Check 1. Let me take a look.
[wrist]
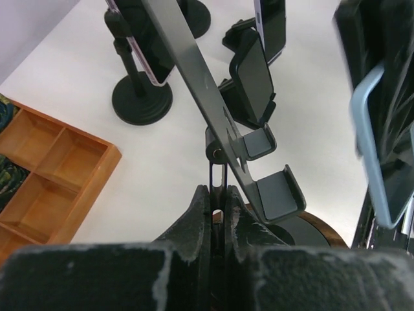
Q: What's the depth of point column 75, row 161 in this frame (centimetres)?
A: approx. 48.9 centimeters
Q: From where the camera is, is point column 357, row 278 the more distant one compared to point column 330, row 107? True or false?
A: false
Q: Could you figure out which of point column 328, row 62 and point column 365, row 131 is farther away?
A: point column 328, row 62
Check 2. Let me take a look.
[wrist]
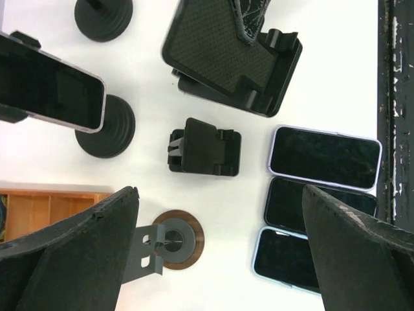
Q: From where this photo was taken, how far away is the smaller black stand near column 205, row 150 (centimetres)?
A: approx. 38.2 centimeters
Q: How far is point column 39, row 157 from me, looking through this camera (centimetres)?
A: approx. 53.8 centimeters
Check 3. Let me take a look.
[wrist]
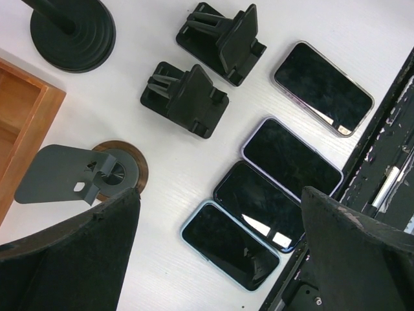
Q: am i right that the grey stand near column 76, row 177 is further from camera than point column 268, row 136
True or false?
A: false
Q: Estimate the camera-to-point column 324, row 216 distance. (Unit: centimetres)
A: approx. 10.9 centimeters
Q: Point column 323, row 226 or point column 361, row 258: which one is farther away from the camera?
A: point column 323, row 226
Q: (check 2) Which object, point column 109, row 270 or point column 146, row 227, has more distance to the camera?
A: point column 146, row 227
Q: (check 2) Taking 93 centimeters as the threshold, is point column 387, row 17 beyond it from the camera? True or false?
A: false
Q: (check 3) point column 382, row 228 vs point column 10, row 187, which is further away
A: point column 10, row 187
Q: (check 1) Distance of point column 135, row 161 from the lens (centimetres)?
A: approx. 49.2 centimeters
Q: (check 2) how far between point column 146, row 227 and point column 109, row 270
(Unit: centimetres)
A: approx. 27.8 centimeters
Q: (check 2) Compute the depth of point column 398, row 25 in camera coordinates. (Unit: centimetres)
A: approx. 38.8 centimeters
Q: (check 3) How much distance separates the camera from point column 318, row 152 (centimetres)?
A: approx. 40.5 centimeters
